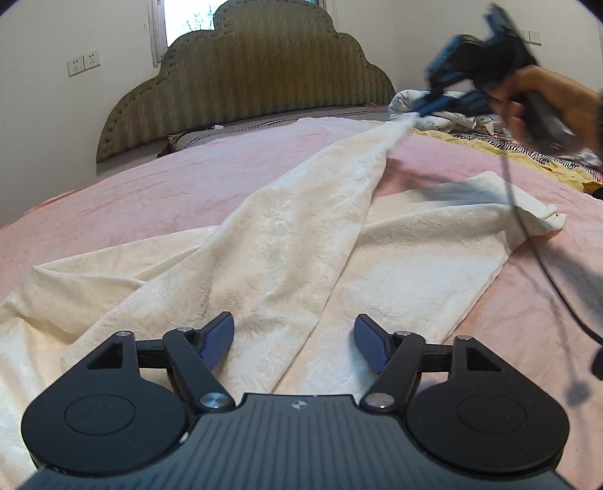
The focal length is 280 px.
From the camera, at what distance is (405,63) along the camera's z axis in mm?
1836

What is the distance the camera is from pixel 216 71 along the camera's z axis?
1271mm

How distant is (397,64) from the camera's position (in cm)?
188.8

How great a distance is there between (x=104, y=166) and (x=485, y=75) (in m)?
1.55

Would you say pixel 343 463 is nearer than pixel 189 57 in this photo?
Yes

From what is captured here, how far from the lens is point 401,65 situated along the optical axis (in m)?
1.87

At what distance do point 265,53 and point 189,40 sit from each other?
466 millimetres

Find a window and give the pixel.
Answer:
[188,19]

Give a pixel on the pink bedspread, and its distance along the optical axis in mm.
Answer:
(150, 188), 428 mm

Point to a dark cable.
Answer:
[528,234]

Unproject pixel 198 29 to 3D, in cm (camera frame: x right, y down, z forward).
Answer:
(-56.3, -123.4, 114.2)

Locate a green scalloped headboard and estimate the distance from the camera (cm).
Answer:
(245, 71), 135.9 cm

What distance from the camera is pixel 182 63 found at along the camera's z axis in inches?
45.41

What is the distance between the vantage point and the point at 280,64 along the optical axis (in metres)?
1.45

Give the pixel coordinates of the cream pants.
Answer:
(301,241)

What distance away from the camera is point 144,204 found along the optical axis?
1.227 ft

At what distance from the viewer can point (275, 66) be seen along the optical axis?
56.56 inches

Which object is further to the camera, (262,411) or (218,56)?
(218,56)

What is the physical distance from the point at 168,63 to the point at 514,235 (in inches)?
62.38

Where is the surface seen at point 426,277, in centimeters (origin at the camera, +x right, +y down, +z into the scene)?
(9.6, 1.9, 20.1)

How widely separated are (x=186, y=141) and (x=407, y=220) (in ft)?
3.79

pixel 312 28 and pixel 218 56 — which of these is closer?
pixel 218 56
